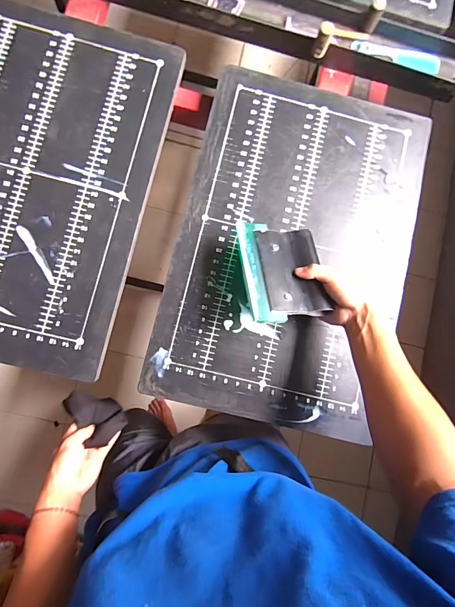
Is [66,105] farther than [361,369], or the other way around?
[66,105]

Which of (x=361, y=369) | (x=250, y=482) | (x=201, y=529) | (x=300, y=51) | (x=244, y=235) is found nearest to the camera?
(x=201, y=529)

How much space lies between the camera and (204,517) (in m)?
0.379

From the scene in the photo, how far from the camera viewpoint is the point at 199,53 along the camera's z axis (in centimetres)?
161.1

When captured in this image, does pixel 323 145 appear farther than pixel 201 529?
Yes

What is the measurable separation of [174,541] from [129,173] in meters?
0.533

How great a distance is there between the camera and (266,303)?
0.490 meters

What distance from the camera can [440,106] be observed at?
175.0cm

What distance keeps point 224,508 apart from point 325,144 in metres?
0.601

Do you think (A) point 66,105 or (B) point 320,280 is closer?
(B) point 320,280

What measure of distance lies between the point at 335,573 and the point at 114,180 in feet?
1.946

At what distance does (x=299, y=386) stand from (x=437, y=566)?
1.040 feet

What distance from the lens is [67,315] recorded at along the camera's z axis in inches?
22.06

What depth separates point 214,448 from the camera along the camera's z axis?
1.830ft

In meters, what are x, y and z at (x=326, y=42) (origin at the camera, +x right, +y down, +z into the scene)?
(0.174, -0.461, 0.613)

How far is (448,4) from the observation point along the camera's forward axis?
0.686 m

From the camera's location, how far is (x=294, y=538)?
321 millimetres

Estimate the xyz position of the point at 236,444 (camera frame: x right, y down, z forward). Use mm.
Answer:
(15, 225, 558)

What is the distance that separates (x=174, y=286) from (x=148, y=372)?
0.148 m

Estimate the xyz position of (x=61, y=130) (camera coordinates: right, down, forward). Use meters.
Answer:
(-0.282, -0.295, 0.593)

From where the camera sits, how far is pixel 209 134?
0.619 m

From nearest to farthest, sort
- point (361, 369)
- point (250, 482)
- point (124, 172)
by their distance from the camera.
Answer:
point (250, 482) → point (361, 369) → point (124, 172)

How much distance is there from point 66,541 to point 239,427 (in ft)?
1.144
